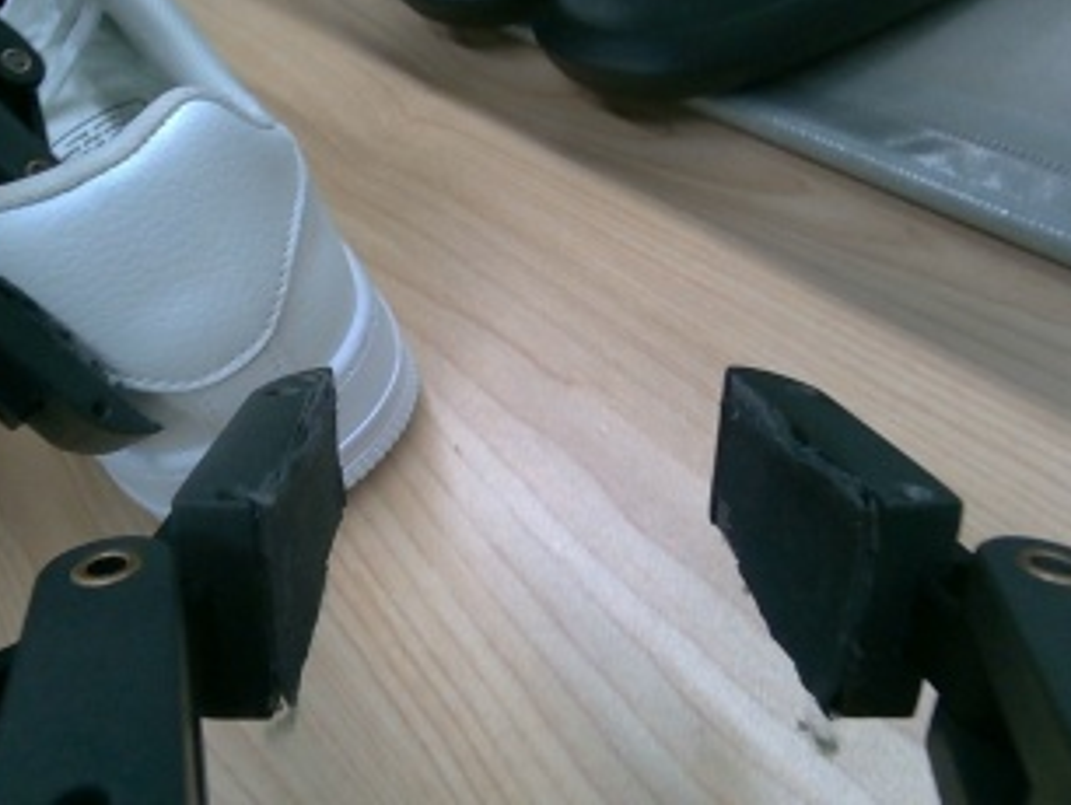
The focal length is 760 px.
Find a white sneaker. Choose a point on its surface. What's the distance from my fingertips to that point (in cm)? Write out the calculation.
Where the fingertips would meet: pixel (527, 428), depth ≈ 11.2 cm
White sneaker: pixel (166, 239), depth ≈ 13.2 cm
Ahead = object depth - fingertip depth = 13.2 - 11.2 = 2.0 cm
Right of the fingertips ≈ -6.1 cm
Down from the fingertips ≈ -3.2 cm
Total distance = √(ahead² + right² + down²) = √(2.0² + (-6.1)² + (-3.2)²) = 7.2 cm
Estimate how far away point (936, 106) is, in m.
0.224
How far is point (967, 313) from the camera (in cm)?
18.6
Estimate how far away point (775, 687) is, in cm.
14.6
